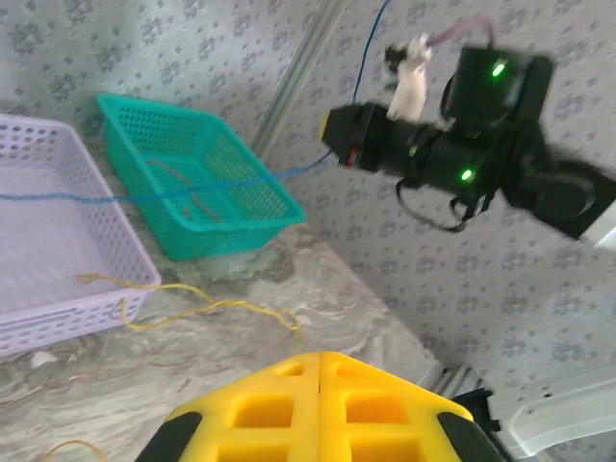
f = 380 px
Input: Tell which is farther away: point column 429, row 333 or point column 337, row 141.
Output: The more distant is point column 429, row 333.
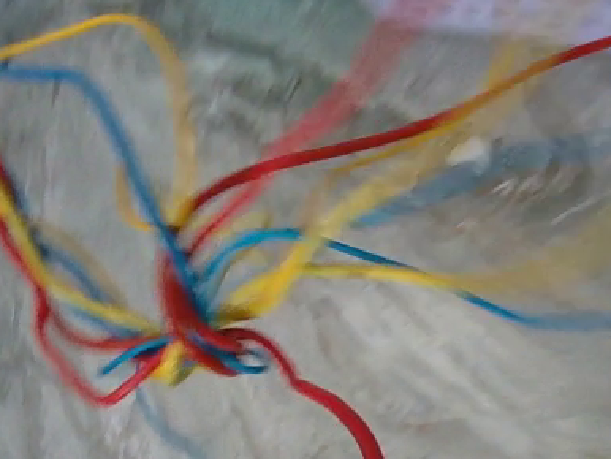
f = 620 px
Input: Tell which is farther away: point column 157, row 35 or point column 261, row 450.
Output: The more distant is point column 157, row 35.
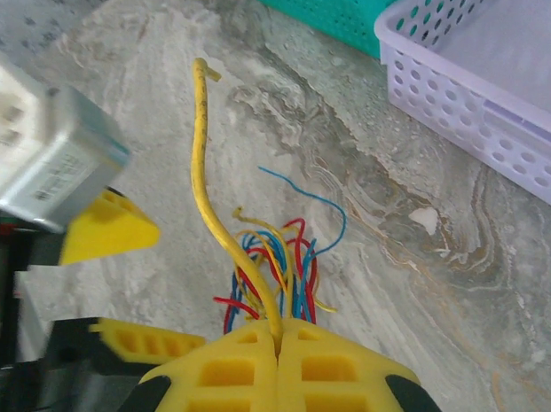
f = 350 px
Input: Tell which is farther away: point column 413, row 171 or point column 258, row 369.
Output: The more distant is point column 413, row 171.
